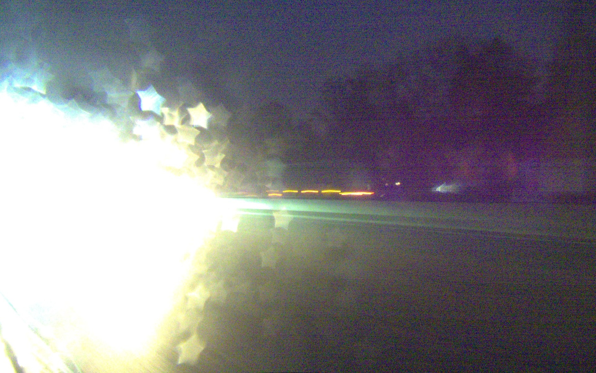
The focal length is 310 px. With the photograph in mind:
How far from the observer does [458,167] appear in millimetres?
37370

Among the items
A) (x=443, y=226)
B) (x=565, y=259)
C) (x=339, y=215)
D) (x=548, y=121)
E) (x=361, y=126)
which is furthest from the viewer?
(x=361, y=126)

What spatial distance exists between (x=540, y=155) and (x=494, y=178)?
4.78 metres

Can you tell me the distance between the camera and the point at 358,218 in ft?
44.4

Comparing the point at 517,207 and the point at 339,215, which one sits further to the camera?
the point at 339,215

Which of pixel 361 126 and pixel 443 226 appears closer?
pixel 443 226

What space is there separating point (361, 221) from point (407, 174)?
31.6 m

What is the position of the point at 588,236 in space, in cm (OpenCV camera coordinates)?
(818, 138, 858)

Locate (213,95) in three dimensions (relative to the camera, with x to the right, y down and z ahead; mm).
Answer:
(-383, -418, 1481)

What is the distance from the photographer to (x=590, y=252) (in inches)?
266

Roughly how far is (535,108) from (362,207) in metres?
46.0

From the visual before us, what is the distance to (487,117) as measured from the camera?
48.6 m

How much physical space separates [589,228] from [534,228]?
3.98 feet

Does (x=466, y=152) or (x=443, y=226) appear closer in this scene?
(x=443, y=226)

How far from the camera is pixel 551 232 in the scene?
910cm

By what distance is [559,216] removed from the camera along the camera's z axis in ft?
30.0

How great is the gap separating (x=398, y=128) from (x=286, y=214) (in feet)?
154

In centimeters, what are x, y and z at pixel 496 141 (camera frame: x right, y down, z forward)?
(2551, -532, 3887)

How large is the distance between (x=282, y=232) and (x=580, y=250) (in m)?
7.87

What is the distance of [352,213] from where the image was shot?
1391cm

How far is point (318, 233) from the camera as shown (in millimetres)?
10450

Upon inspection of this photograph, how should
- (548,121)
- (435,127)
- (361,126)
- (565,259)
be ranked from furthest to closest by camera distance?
(361,126), (435,127), (548,121), (565,259)

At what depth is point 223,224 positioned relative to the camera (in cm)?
1339
